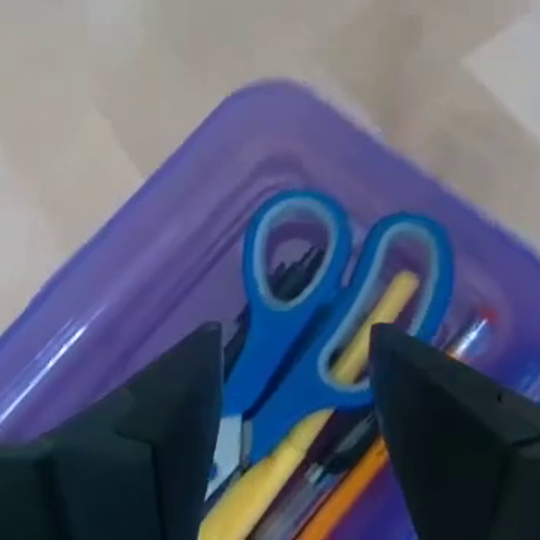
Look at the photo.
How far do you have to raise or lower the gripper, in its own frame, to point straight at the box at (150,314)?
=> down by 0.030 m
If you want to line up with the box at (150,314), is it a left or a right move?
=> left
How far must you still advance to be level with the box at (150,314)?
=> around 0.083 m
